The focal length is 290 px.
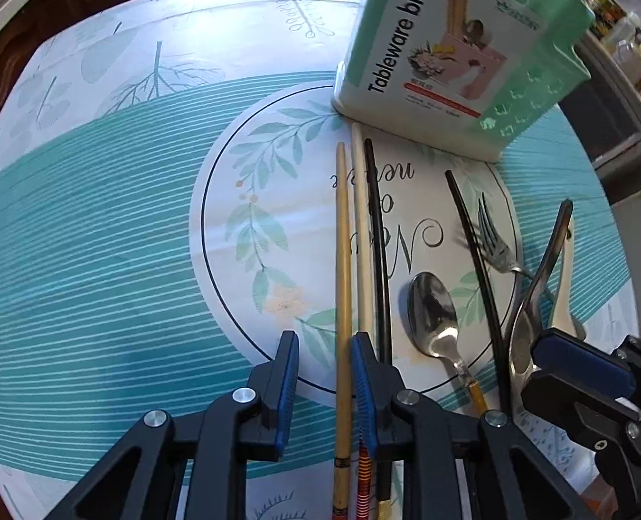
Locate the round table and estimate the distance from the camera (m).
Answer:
(82, 241), 0.128 m

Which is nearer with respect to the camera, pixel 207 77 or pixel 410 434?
pixel 410 434

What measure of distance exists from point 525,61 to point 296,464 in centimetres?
22.9

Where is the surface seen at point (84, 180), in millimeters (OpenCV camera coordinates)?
(-152, -53, 138)

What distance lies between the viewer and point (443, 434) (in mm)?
63

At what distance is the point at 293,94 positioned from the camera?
174 millimetres

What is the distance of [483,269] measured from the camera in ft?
0.511

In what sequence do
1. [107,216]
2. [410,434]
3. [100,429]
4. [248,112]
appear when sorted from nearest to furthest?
1. [410,434]
2. [100,429]
3. [107,216]
4. [248,112]

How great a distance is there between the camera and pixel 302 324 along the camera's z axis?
134 millimetres

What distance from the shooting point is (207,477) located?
5.0 cm

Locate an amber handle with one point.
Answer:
[478,398]

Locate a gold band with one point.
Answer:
(384, 514)

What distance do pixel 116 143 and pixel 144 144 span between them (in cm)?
2.5

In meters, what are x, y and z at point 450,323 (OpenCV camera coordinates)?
(0.068, 0.032, 0.138)

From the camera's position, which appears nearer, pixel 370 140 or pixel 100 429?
pixel 100 429

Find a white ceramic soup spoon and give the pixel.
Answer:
(564,288)

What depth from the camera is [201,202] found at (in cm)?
14.5

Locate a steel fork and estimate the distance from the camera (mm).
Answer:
[496, 242], 162 mm

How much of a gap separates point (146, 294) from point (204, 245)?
1.57 inches

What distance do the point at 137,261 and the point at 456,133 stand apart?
0.201 m

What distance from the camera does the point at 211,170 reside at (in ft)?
0.495

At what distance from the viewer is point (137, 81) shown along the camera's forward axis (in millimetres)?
164

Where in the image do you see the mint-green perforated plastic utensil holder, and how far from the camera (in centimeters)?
(538,103), 11.5 centimeters
